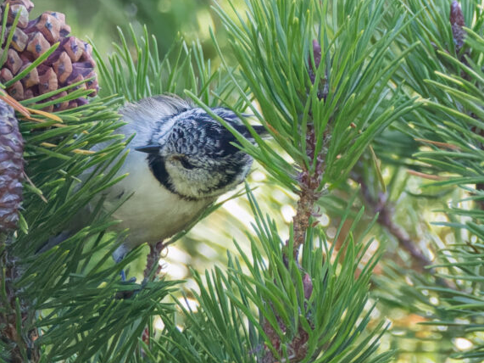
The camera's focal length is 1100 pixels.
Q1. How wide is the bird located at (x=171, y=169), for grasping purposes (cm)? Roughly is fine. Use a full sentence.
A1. To fit around the bird located at (x=171, y=169), the fingers should spread 5cm.

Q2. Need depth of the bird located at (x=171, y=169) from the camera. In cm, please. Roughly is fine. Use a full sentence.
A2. Seen from the camera, the bird located at (x=171, y=169) lies at a depth of 40cm.

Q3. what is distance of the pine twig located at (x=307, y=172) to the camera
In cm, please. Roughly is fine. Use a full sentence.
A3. The pine twig located at (x=307, y=172) sits 30cm from the camera.

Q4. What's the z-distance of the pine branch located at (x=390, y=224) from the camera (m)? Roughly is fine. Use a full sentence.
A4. The z-distance from the camera to the pine branch located at (x=390, y=224) is 0.47m.

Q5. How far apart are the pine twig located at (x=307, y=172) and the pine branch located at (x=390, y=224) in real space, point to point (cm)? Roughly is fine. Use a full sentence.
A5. The segment joining the pine twig located at (x=307, y=172) and the pine branch located at (x=390, y=224) has a length of 18cm.

